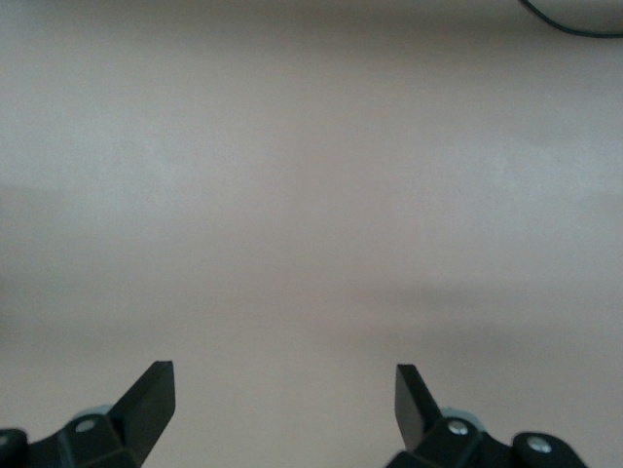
### Pixel (541, 36) — depth?
[A] 141 mm
[B] 524 mm
[C] 272 mm
B

### Taking depth into account, what's the distance between pixel (440, 307) and pixel (113, 271)?
[A] 694 mm
[B] 462 mm
[C] 205 mm
[D] 308 mm
B

### What depth does the camera see pixel (440, 307) at?
[A] 1163 mm
[B] 537 mm
[C] 248 mm
[D] 114 mm
B

